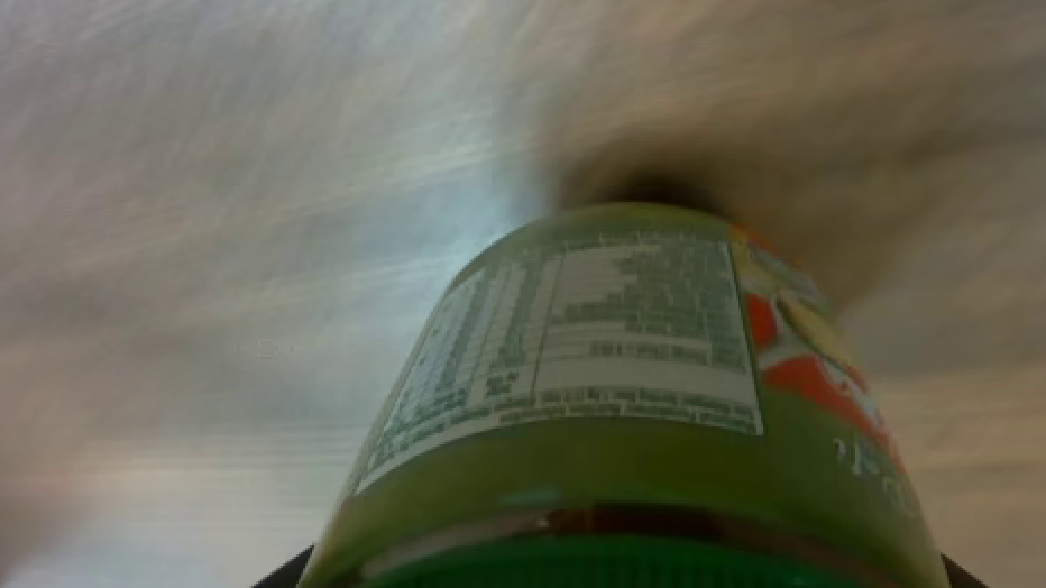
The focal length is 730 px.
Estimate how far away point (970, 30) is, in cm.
9.1
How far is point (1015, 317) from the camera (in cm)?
12.1
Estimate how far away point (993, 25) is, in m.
0.090
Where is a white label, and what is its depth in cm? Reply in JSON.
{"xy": [586, 328], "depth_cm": 7.5}
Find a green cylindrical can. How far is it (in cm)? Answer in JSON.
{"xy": [627, 535], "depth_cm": 5.4}
